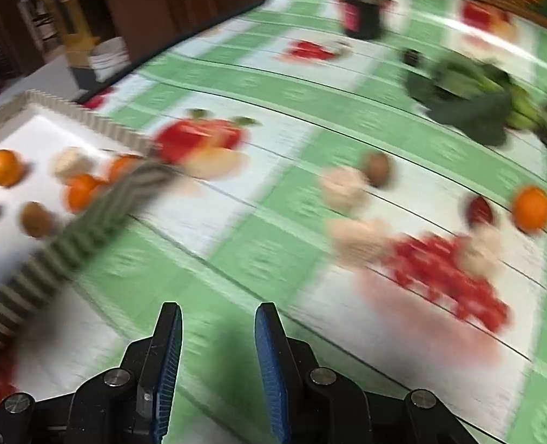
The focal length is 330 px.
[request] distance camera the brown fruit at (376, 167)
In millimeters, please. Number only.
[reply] 200
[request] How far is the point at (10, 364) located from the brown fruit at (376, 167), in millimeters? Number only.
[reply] 256
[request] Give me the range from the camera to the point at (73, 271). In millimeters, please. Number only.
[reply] 178
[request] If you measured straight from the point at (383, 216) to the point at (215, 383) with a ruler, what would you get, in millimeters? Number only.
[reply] 134
